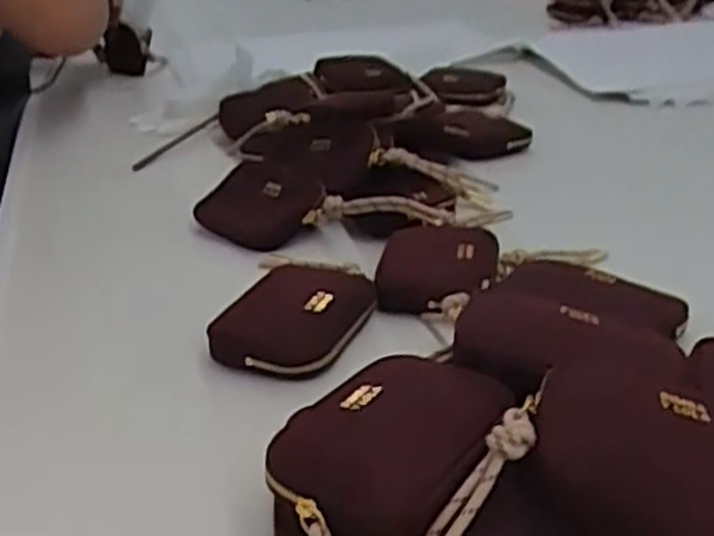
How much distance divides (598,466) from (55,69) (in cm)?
88.6

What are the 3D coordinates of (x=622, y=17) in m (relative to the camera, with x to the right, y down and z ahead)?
(0.466, -0.440, 1.494)

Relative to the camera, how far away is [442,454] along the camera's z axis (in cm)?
35.7

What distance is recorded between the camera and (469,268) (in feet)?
1.942

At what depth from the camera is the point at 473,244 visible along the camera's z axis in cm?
60.5

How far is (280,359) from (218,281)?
0.266 meters

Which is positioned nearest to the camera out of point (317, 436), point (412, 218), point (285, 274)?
point (317, 436)

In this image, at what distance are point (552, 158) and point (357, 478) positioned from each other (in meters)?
0.618

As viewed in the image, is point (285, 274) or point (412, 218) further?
point (412, 218)

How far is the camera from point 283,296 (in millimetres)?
548

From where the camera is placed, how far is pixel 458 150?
0.828 m

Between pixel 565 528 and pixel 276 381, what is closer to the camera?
pixel 565 528

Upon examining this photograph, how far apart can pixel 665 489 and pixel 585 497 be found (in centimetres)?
3.5

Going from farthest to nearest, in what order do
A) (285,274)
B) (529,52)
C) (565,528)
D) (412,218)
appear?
(529,52), (412,218), (285,274), (565,528)

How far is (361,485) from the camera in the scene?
357 mm

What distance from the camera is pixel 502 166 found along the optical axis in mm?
865

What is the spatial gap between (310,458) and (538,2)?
1.783 metres

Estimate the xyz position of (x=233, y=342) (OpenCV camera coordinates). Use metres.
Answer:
(-0.075, 0.045, 0.508)

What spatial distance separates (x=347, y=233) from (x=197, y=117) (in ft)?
0.985

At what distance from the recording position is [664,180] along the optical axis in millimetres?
950

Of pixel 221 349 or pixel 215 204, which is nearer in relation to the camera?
pixel 221 349

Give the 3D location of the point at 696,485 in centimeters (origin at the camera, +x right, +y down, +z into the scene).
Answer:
(14.1, 9.0, 35.3)

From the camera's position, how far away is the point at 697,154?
37.62 inches
